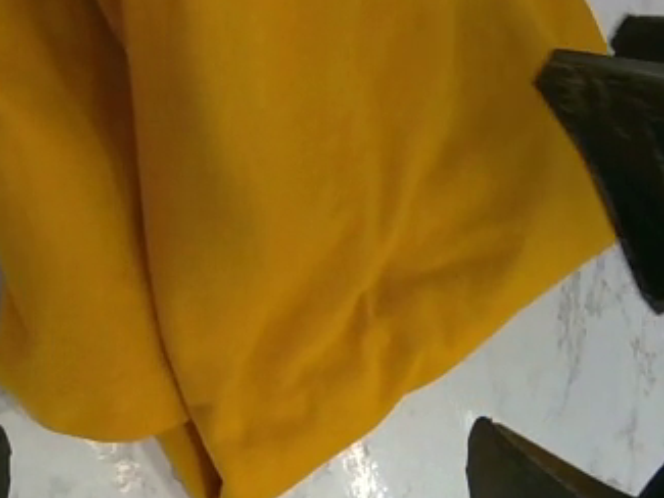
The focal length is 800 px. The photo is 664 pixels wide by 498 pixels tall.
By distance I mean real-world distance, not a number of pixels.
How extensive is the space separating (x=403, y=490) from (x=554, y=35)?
17.6cm

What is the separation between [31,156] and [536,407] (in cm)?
27.7

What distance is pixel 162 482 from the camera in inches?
9.26

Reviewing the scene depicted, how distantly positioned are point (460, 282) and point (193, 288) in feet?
0.36

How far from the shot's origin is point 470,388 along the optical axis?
340mm

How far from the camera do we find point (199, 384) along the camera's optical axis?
0.21 m

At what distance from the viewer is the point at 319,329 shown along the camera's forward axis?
241 millimetres

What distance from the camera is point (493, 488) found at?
13.3cm

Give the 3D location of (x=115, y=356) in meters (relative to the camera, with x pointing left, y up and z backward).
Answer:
(0.054, -0.027, -0.194)

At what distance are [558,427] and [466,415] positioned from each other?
0.08 meters

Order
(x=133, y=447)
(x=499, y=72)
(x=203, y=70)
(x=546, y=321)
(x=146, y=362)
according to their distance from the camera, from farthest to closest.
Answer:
1. (x=546, y=321)
2. (x=499, y=72)
3. (x=133, y=447)
4. (x=146, y=362)
5. (x=203, y=70)

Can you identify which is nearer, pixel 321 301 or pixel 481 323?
pixel 321 301

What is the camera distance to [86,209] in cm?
17.8

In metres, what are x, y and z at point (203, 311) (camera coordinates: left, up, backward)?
(0.033, -0.016, -0.204)

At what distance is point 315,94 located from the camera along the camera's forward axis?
0.22m

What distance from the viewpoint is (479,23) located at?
0.886 ft

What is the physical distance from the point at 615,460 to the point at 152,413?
1.027 feet

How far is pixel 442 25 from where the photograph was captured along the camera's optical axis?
25.8 cm

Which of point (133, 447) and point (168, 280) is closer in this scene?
point (168, 280)

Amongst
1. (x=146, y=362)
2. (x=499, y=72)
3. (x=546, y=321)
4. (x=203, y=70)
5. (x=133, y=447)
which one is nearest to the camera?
(x=203, y=70)

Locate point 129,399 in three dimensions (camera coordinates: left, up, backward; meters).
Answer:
(0.052, -0.039, -0.201)

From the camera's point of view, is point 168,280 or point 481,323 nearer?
point 168,280

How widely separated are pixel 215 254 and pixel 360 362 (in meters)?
0.07
